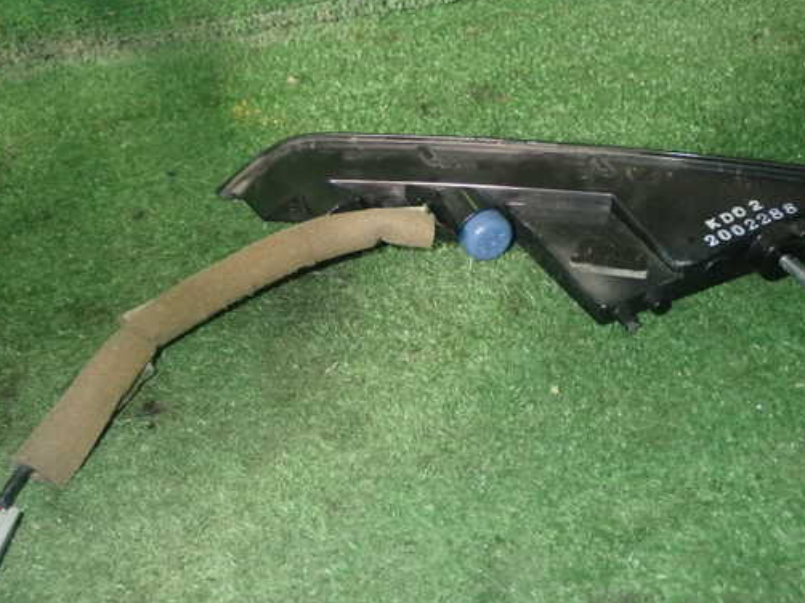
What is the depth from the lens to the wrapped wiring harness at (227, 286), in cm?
52.4
